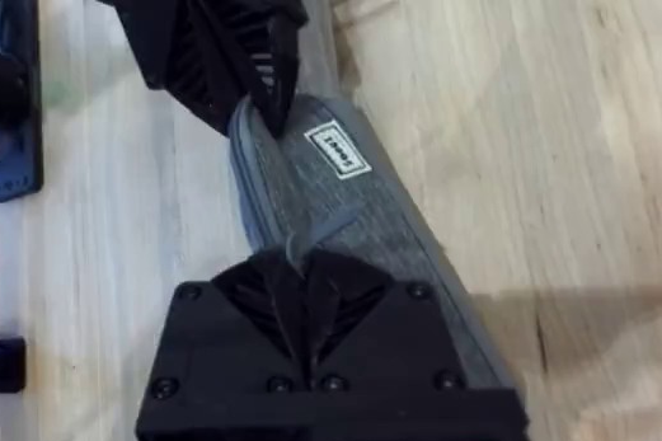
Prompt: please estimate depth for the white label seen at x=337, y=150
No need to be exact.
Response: It's about 23 centimeters away.

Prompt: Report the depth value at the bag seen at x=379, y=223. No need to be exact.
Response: 22 centimeters from the camera.

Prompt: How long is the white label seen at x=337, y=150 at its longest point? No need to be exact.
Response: Somewhere around 3 centimeters.

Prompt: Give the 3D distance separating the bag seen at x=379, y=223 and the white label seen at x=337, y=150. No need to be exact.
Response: The distance is about 4 centimeters.

